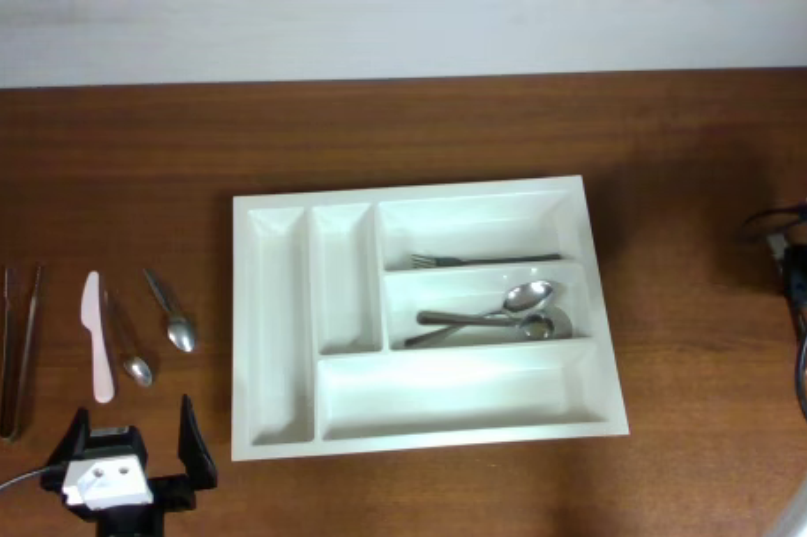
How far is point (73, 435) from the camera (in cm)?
73.7
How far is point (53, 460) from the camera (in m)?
0.71
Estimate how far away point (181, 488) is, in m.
0.70
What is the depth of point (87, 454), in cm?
76.6
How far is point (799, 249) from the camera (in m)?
0.90
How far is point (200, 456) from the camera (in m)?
0.71
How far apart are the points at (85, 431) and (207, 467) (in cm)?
13.4
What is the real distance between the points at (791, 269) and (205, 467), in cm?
66.1
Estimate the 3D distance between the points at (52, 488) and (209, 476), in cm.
13.6
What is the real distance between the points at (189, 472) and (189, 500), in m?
0.03
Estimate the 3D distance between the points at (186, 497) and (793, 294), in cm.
67.5
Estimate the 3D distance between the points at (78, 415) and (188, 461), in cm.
12.3
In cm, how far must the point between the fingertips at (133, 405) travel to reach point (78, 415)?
5.0
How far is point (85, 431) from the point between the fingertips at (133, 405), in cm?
5.1
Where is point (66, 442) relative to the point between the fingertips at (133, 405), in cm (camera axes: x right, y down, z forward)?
-4.8, 2.9, -3.9
